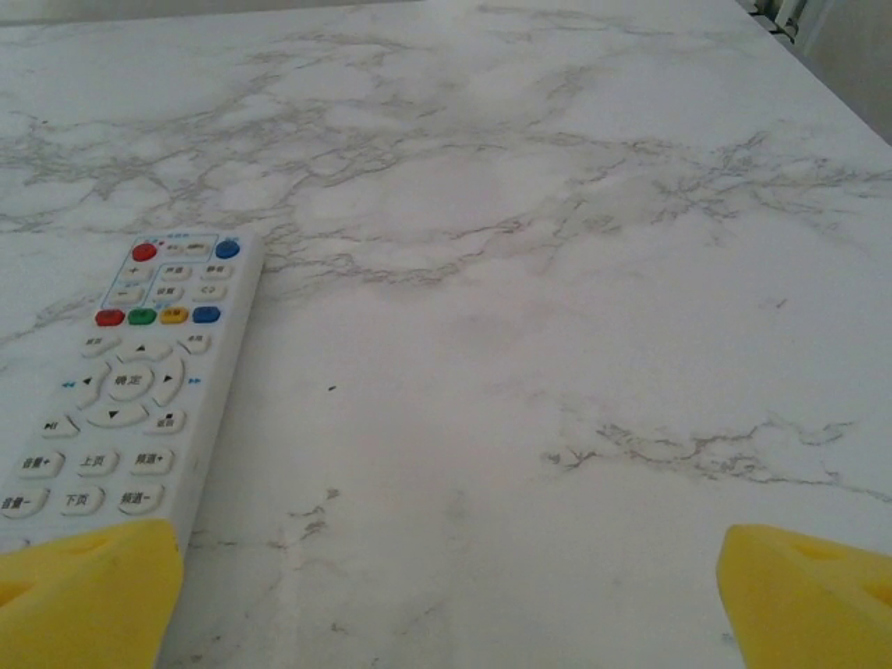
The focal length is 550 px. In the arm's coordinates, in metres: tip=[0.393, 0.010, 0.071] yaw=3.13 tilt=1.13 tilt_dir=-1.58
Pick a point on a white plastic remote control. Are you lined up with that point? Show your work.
White plastic remote control: pixel (119, 449)
Spot straight below the gripper: (453, 630)
Gap right in the image ≈ -0.088 m
Gap up in the image ≈ 0.038 m
Image right, in the arm's axes = (cos(yaw), sin(yaw)) = (cos(3.13), sin(3.13)) = (-1.000, 0.012)
Image up, in the arm's axes = (-sin(yaw), cos(yaw)) = (-0.012, -1.000)
Move = gap right × image right + gap up × image up = -0.088 × (-1.000, 0.012) + 0.038 × (-0.012, -1.000) = (0.088, -0.039) m
Target = tip + move = (0.393, 0.010) + (0.088, -0.039) = (0.481, -0.029) m
Distance to move = √(0.088² + (-0.039)²) = 0.096 m
Lined up (within 0.02 m)? 0.096 ≥ 0.02, so no
